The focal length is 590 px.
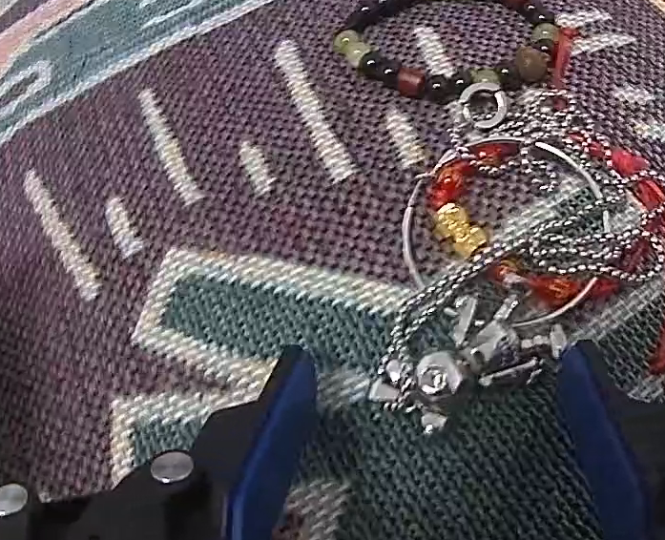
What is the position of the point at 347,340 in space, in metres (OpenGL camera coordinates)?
(0.003, -0.017, -0.139)

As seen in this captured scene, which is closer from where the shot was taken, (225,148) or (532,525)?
(532,525)

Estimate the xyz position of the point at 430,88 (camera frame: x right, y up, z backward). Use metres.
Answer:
(0.028, 0.053, -0.165)

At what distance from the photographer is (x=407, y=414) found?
0.13 m

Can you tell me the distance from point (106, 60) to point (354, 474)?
0.564ft

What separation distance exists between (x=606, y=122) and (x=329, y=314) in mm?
97

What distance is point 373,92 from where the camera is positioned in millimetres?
174

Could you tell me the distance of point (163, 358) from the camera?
145 millimetres

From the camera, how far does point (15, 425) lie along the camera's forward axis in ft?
0.47

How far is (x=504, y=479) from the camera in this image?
11.7 cm

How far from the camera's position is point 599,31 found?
172 mm

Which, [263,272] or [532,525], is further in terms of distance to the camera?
[263,272]

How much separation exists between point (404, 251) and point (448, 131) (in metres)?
0.04

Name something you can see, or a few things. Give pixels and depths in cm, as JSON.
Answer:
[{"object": "silver pendant", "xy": [453, 375], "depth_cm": 12.2}]

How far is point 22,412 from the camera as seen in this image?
0.14 m

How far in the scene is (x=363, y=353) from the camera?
13.7 cm

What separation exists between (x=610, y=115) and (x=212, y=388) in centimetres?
13.5

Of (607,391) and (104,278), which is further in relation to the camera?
(104,278)
